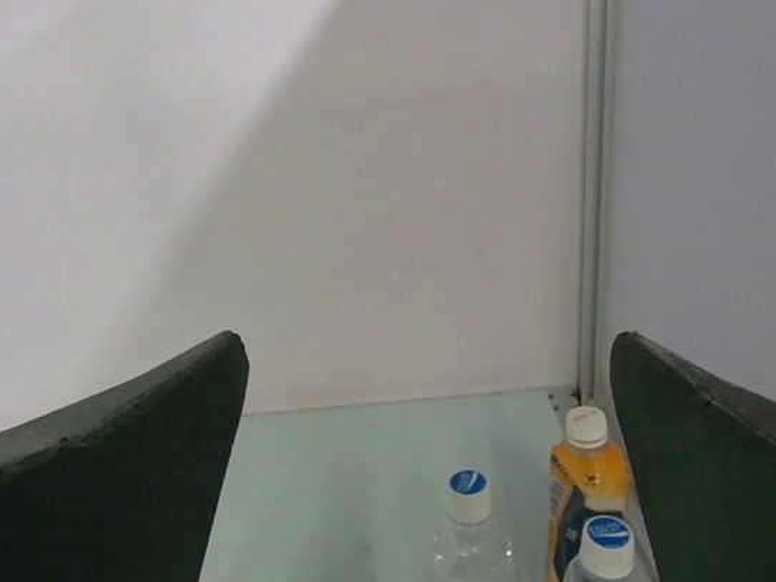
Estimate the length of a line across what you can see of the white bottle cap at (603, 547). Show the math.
Actual span ≈ 3.0 cm
Endpoints: (580, 547), (634, 547)
Span in pixels = 634 − 580 = 54 px
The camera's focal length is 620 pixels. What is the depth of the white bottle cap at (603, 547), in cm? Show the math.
Distance from the camera = focal length × actual span / span in pixels = 620 × 3.0 / 54 = 34.4 cm
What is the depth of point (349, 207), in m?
0.81
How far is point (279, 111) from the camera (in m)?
0.76
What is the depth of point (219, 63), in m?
0.74
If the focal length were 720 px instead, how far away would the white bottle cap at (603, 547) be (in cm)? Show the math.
Distance from the camera = focal length × actual span / span in pixels = 720 × 3.0 / 54 = 40.0 cm
